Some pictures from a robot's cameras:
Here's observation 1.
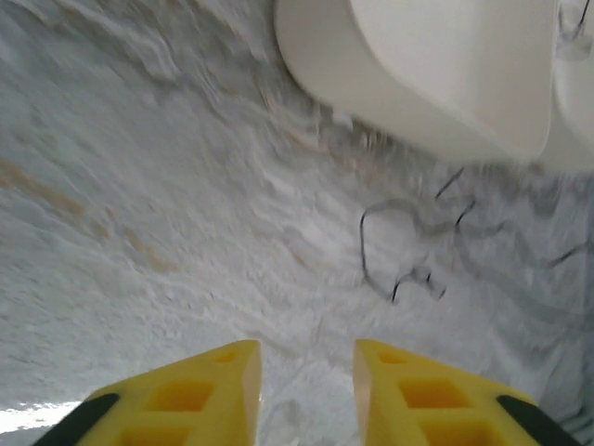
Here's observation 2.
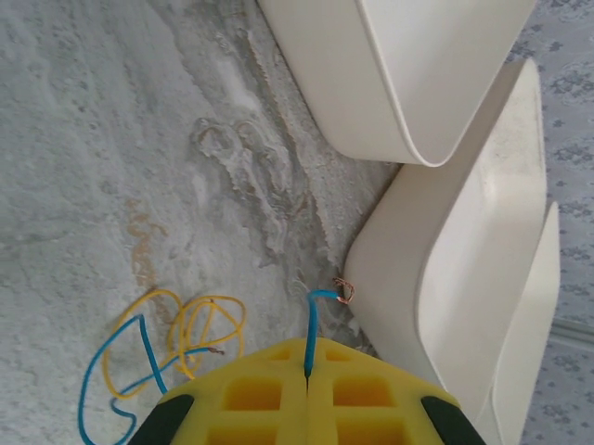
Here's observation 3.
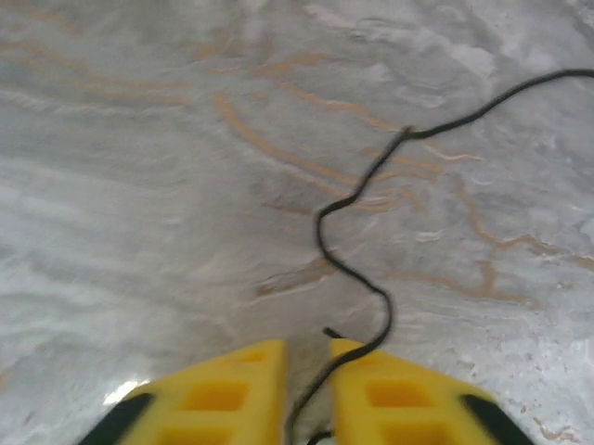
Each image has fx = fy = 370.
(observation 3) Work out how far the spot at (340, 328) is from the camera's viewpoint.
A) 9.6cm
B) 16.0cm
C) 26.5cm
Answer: A
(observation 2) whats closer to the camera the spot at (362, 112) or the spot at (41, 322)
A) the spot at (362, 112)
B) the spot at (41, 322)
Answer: B
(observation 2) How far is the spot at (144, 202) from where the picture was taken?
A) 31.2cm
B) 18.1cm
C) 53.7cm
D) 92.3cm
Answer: B
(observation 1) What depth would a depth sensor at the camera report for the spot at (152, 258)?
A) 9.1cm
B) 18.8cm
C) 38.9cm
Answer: B
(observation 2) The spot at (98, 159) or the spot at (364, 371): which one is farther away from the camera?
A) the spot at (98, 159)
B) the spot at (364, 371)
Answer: A
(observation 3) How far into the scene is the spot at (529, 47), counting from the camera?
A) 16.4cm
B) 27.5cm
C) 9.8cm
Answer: C
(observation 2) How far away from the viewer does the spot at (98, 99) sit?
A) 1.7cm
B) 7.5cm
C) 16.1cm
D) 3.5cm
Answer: C
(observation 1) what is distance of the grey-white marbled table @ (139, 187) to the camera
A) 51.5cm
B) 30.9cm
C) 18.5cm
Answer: C
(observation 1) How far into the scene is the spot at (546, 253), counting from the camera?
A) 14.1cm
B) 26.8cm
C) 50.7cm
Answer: C
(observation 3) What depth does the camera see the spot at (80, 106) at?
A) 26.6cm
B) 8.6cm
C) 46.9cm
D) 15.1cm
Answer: B
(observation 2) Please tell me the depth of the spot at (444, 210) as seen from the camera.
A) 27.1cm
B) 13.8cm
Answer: A
